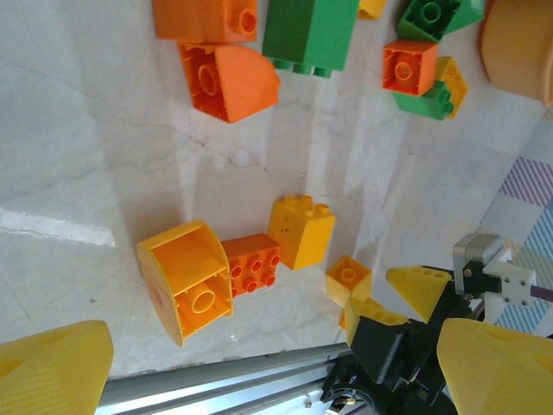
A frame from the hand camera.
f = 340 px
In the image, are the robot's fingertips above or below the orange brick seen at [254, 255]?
Below

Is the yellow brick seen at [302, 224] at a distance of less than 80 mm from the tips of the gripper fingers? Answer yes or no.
No

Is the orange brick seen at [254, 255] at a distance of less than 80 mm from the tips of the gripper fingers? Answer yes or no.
No

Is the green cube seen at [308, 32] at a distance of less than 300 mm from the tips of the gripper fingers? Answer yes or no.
Yes

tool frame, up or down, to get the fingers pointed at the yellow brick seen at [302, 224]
Down

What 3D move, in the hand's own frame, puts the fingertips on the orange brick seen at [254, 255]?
11 mm to the left, 49 mm down, 112 mm forward

